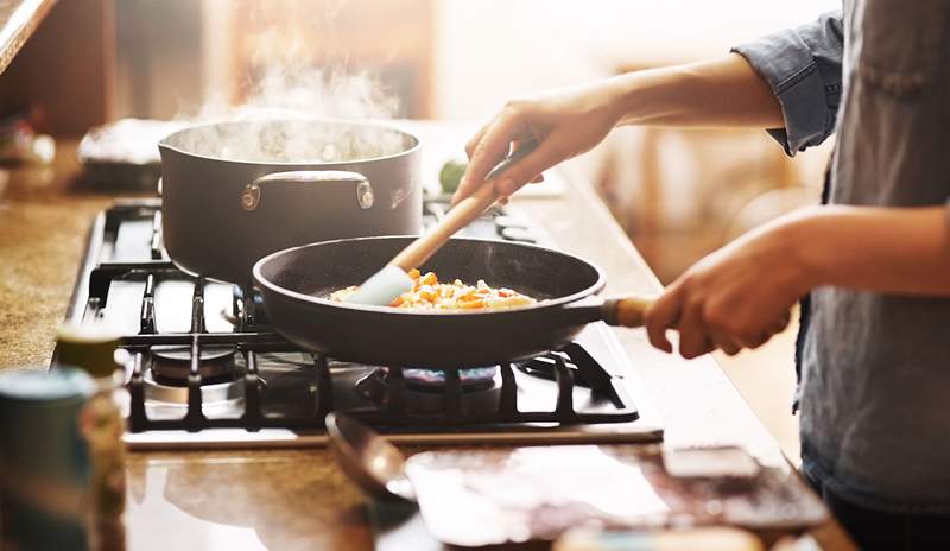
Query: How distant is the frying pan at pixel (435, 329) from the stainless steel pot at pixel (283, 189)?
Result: ~27 cm
